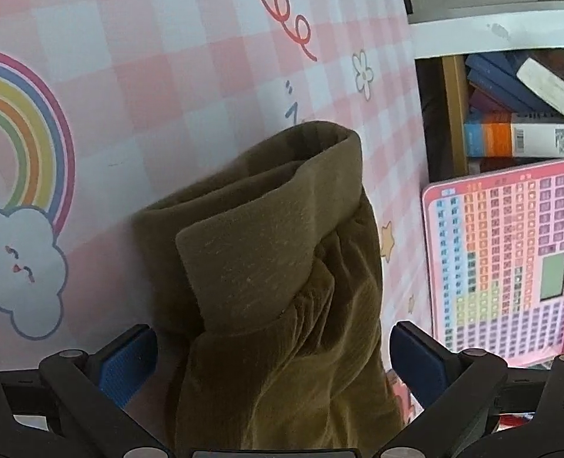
From this vantage point, how far off is the spot at pixel (553,78)? (Unit: centimetres) No need to be exact.
Answer: roughly 36 cm
Please tell me whether the spot at pixel (203,160) or the spot at pixel (82,66) is farther from the camera.
Answer: the spot at pixel (203,160)
Give me the depth of the spot at pixel (262,312). (Unit: centimetres) No need to be exact.
Answer: roughly 13 cm
Quick sanity check: the spot at pixel (233,296) more than 10 cm out from the camera?
Answer: yes
Taking 20 cm as the threshold, is the spot at pixel (382,24) beyond it from the camera?
Answer: yes
